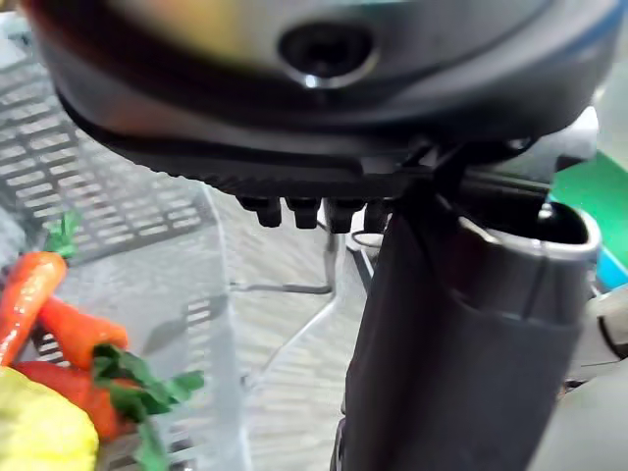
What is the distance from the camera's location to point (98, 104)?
0.049 m

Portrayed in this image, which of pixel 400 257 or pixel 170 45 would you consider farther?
pixel 400 257

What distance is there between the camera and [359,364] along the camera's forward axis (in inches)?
3.02

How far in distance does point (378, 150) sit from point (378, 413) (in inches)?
2.22

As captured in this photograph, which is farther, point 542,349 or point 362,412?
point 362,412

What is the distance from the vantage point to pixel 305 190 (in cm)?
7.2

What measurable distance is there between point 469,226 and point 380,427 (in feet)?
0.158

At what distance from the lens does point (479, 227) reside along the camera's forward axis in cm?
4.9

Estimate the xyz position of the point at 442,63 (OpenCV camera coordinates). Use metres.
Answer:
(0.016, -0.027, 0.042)

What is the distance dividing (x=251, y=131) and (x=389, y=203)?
0.040 metres

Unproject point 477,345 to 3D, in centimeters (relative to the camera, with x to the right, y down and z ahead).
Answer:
(2.5, 1.6, 5.0)

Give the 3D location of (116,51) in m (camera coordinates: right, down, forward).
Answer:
(-0.030, -0.028, 0.041)

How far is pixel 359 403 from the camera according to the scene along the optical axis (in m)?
0.074

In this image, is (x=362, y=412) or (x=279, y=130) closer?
(x=279, y=130)

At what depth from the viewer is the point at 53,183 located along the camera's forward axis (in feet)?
0.828

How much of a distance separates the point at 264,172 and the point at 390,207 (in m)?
0.036

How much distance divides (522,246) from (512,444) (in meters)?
0.039

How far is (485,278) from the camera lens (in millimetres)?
48

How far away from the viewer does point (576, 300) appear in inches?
1.84

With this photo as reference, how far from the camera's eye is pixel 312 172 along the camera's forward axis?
6.1 cm
